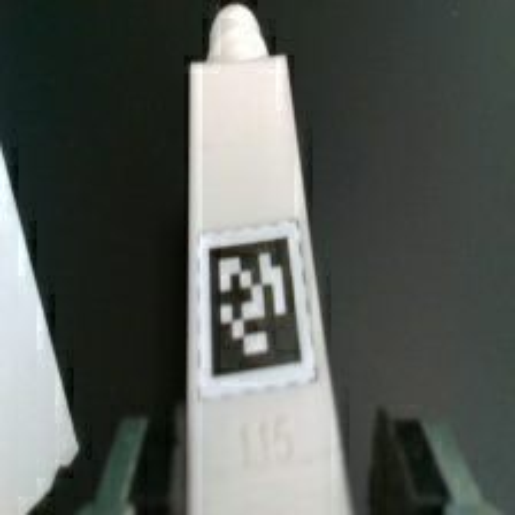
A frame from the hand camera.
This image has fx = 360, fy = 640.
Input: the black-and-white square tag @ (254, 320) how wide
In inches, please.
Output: 1.0 in
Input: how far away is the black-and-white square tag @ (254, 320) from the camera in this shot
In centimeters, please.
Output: 8.3 cm
